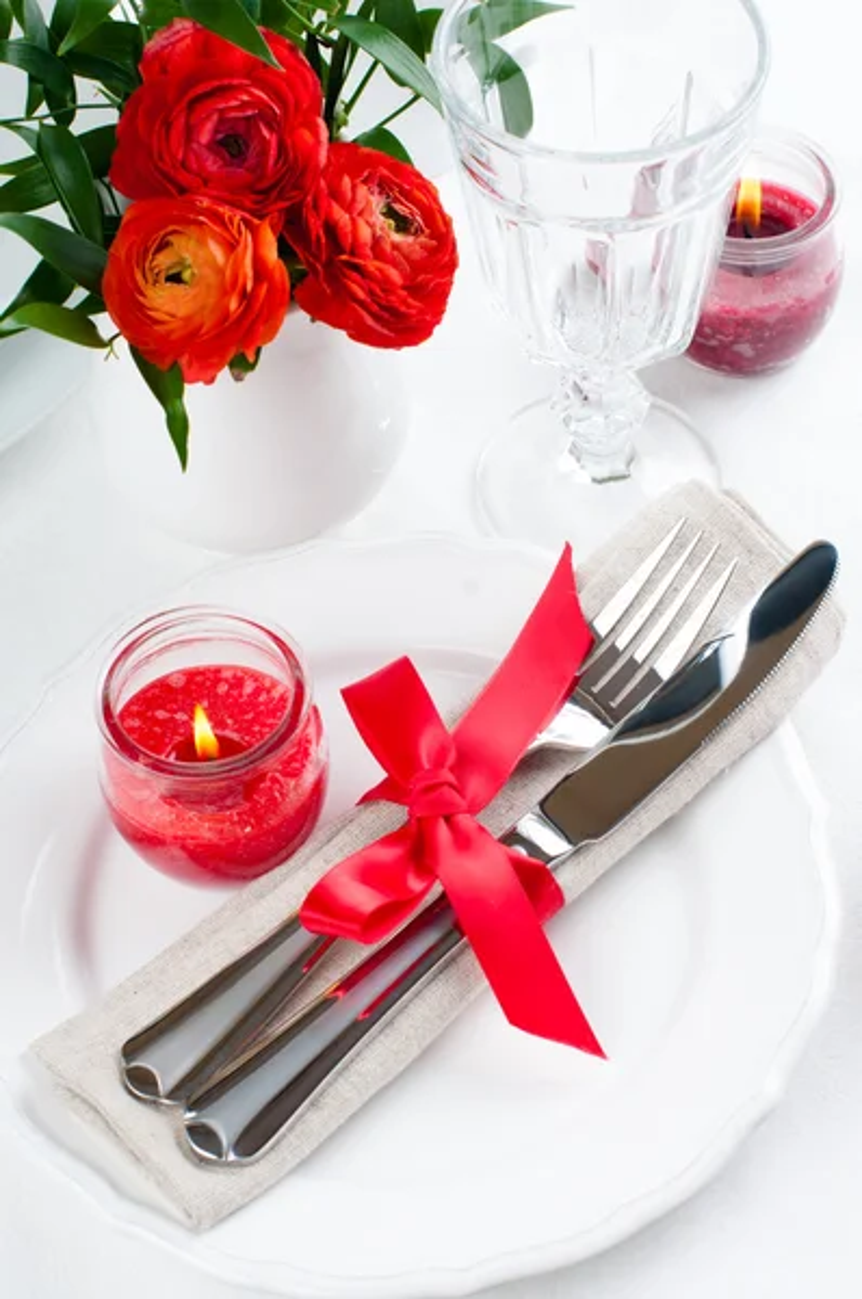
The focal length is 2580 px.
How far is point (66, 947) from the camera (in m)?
0.63
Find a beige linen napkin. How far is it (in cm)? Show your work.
Location: (462, 977)
Edge pixels: (118, 1146), (787, 555)
Apparent size = sqrt((787 - 118)**2 + (1146 - 555)**2) = 893 px
Actual size ~ 21.2 cm
Distance = focal length * actual size / apparent size = 2580 * 21.2 / 893 = 61.2 cm
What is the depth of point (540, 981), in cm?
60.2
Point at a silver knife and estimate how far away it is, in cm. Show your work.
Location: (542, 834)
Edge pixels: (198, 1152), (834, 568)
Apparent size = sqrt((834 - 198)**2 + (1152 - 568)**2) = 863 px
Actual size ~ 21.2 cm
Distance = focal length * actual size / apparent size = 2580 * 21.2 / 863 = 63.4 cm
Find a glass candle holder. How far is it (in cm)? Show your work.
Location: (211, 745)
Edge pixels: (185, 609), (234, 877)
Apparent size = sqrt((234 - 185)**2 + (877 - 609)**2) = 272 px
Actual size ~ 6.7 cm
Distance = focal length * actual size / apparent size = 2580 * 6.7 / 272 = 63.6 cm
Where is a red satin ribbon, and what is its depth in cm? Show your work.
Location: (451, 823)
Edge pixels: (507, 1018), (568, 546)
Apparent size = sqrt((568 - 507)**2 + (1018 - 546)**2) = 476 px
Actual size ~ 11.6 cm
Distance = focal length * actual size / apparent size = 2580 * 11.6 / 476 = 62.9 cm
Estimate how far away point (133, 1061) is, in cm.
59.6
